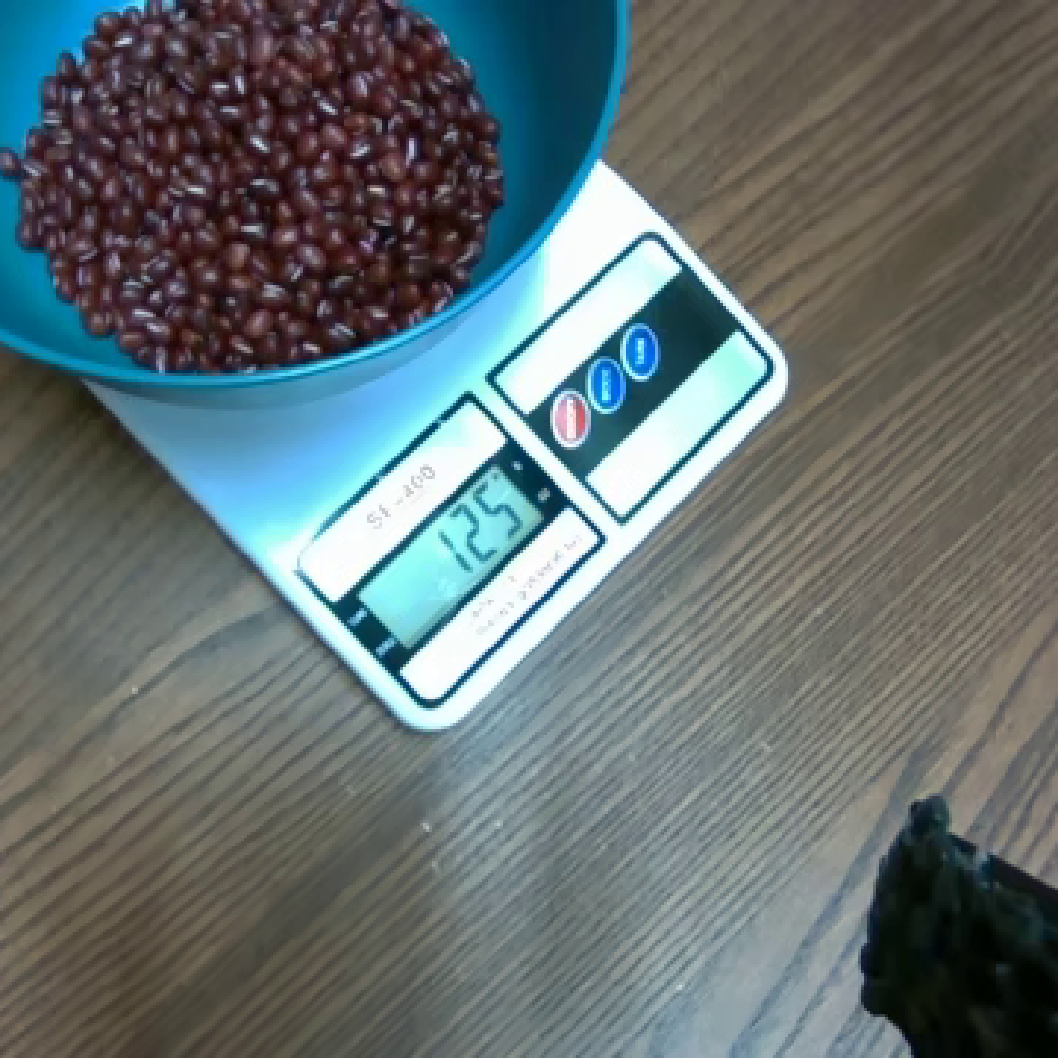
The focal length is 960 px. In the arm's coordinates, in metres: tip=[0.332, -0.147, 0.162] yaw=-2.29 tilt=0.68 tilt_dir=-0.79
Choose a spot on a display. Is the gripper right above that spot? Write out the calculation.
Display: at (468, 530)
Where the gripper would land: (399, 792)
Offset right in the picture ≈ 0.017 m
Offset up in the picture ≈ 0.070 m
Picture right, in the arm's axes = (cos(yaw), sin(yaw)) = (cos(-2.29), sin(-2.29)) = (-0.659, -0.752)
Picture up, in the arm's axes = (-sin(yaw), cos(yaw)) = (0.752, -0.659)
Move = offset right × picture right + offset up × picture up = 0.017 × (-0.659, -0.752) + 0.070 × (0.752, -0.659) = (0.041, -0.059) m
New position = tip + move = (0.332, -0.147) + (0.041, -0.059) = (0.373, -0.206) m
Distance to move = √(0.041² + (-0.059)²) = 0.072 m
Lined up (within 0.02 m)? 0.072 ≥ 0.02, so no
